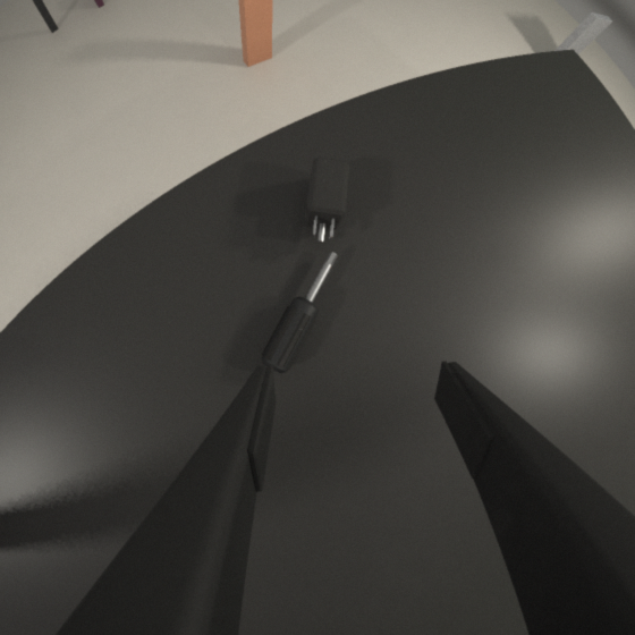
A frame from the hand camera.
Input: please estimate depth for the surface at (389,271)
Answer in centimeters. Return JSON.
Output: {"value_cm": 26.3}
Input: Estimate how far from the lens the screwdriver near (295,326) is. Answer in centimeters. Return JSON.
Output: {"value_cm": 22.9}
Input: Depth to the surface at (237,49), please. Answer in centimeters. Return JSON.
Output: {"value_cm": 120.4}
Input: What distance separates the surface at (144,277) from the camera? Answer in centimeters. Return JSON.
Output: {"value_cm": 24.0}
